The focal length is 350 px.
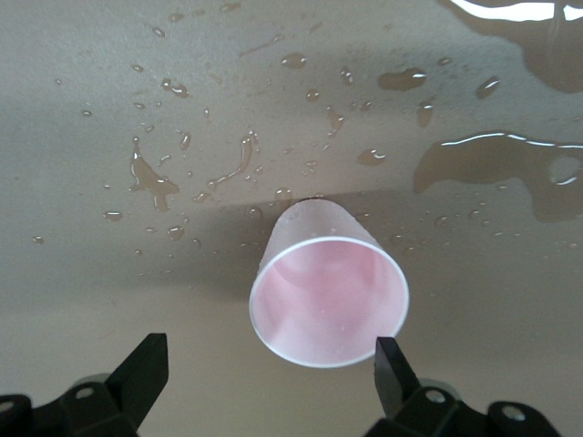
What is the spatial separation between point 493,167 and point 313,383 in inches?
8.84

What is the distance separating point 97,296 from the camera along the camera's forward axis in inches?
10.39

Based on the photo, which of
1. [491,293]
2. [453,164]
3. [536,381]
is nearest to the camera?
[453,164]

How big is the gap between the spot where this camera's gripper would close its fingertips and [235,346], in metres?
0.13

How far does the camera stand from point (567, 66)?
211 mm

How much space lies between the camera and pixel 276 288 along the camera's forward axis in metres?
0.22

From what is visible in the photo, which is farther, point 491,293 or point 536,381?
point 536,381

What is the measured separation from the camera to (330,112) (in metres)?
0.22

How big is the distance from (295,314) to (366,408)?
167 mm

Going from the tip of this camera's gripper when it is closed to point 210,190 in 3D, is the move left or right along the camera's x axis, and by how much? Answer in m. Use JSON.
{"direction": "left", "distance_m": 0.045}

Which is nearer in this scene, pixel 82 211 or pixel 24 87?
pixel 24 87

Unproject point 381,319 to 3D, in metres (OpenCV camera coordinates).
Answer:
(0.049, 0.054, 0.197)

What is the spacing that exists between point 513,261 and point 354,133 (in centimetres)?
15.9

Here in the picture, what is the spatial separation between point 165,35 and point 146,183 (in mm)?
90

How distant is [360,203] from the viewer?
24.2 cm

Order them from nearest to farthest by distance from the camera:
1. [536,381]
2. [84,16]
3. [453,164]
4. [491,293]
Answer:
[84,16], [453,164], [491,293], [536,381]

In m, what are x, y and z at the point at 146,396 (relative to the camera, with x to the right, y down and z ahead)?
(-0.055, 0.065, 0.131)

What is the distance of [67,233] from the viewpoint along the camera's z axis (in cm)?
24.3

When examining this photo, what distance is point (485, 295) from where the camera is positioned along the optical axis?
27.6 cm

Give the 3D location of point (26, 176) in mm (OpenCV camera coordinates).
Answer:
(-173, -30, 226)

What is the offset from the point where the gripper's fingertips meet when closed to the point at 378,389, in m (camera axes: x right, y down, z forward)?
(0.045, 0.007, -0.018)

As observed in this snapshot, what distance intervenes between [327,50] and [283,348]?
6.70 inches

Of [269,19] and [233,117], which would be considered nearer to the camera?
[269,19]

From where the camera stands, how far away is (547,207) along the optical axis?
0.25m

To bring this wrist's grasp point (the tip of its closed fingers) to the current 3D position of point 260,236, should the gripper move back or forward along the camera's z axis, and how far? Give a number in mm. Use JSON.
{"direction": "forward", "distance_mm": 85}

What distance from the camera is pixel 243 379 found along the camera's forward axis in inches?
11.88

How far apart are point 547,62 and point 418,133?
0.08 m
